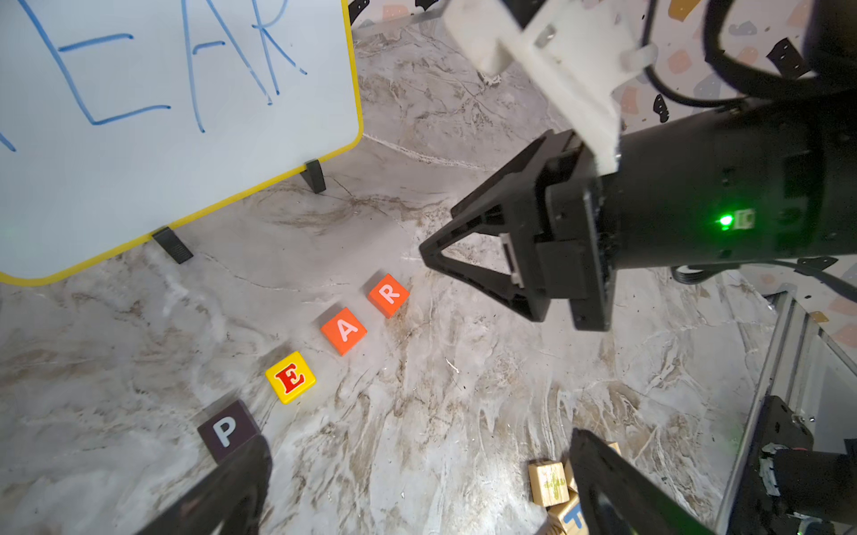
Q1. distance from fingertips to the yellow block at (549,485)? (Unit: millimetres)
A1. roughly 245 millimetres

